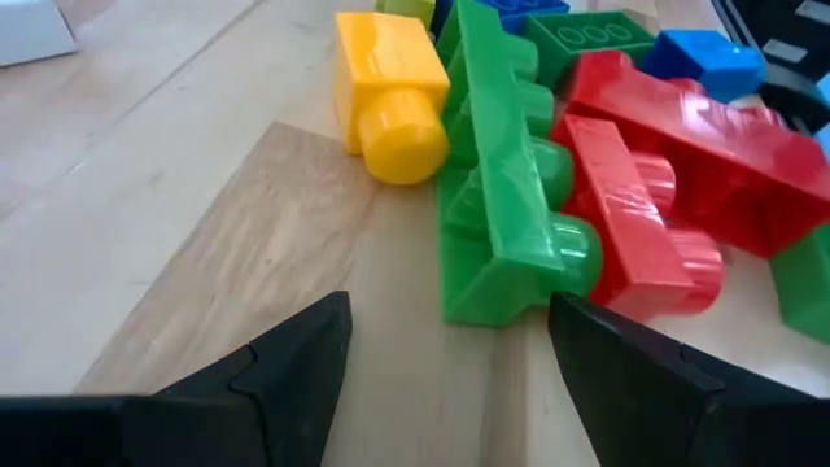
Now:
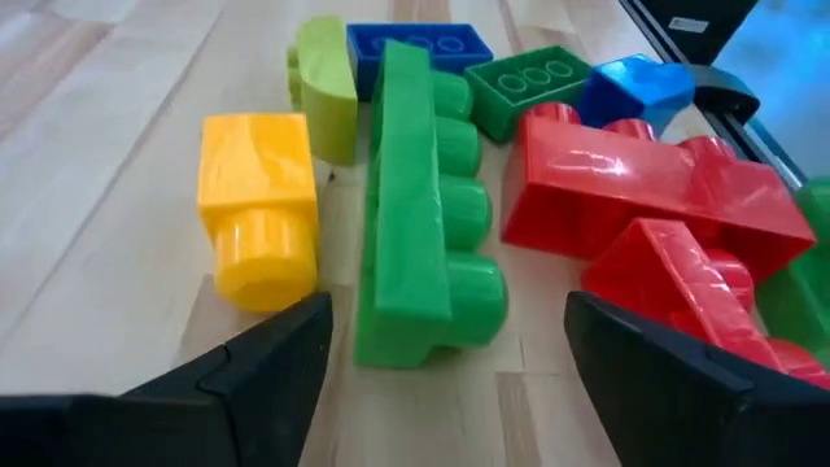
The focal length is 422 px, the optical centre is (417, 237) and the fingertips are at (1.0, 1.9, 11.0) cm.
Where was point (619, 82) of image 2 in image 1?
[683, 46]
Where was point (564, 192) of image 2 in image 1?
[608, 114]
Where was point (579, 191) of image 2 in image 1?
[622, 116]
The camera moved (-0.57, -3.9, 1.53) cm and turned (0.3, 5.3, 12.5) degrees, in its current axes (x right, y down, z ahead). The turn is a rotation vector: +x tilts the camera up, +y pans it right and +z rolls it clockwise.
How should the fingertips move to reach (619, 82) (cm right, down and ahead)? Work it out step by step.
In image 1: (683, 46)
Lens distortion: small
Without the rotation = (683, 46) rotated by (-0.3, -5.3, -12.5) degrees = (587, 11)
Disparity in y = 11 - 82 = -71 px
Pixels from centre = 11 - 237 = -226 px
Depth = (focal length × move down - pixels from centre × move ahead) / disparity = (422 × (-3.9) - (-226) × 1.53) / (-71) = (-1645.8 - (-345.78)) / (-71) = -1300.02 / (-71) = 18.3 cm
Right of the camera = (x - centre x) × depth / focal length = (619 - 417) × 18.3 / 422 = 8.8 cm
Down from the camera = (y - centre y) × depth / focal length = (82 - 237) × 18.3 / 422 = -6.7 cm
Offset = (right, down, depth) - fingertips = (8.8, -6.7, 18.3) - (1.0, 1.9, 11.0) = (7.8, -8.6, 7.3) cm
Between the fingers? no
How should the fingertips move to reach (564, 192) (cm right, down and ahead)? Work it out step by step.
In image 1: (608, 114)
Lens distortion: small
Without the rotation = (608, 114) rotated by (-0.3, -5.3, -12.5) degrees = (533, 87)
Disparity in y = 87 - 192 = -105 px
Pixels from centre = 87 - 237 = -150 px
Depth = (focal length × move down - pixels from centre × move ahead) / disparity = (422 × (-3.9) - (-150) × 1.53) / (-105) = (-1645.8 - (-229.5)) / (-105) = -1416.3 / (-105) = 13.5 cm
Right of the camera = (x - centre x) × depth / focal length = (564 - 417) × 13.5 / 422 = 4.7 cm
Down from the camera = (y - centre y) × depth / focal length = (192 - 237) × 13.5 / 422 = -1.4 cm
Offset = (right, down, depth) - fingertips = (4.7, -1.4, 13.5) - (1.0, 1.9, 11.0) = (3.7, -3.3, 2.5) cm
Between the fingers? no
